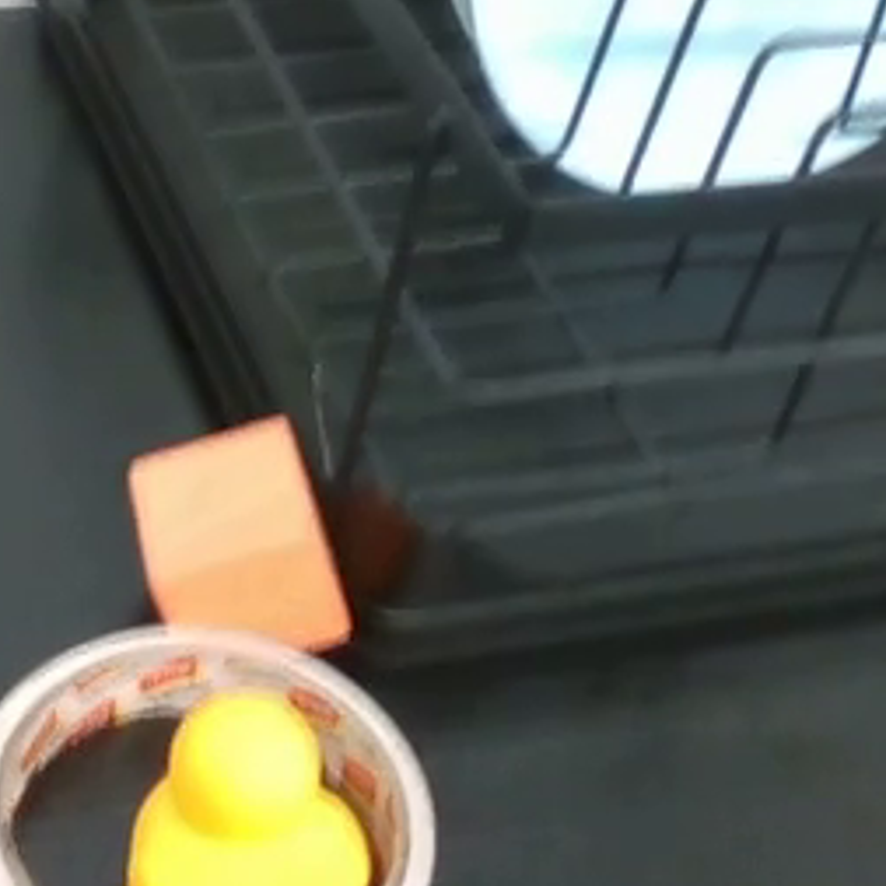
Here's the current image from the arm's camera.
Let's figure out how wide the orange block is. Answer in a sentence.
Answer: I'd estimate 4.1 cm.
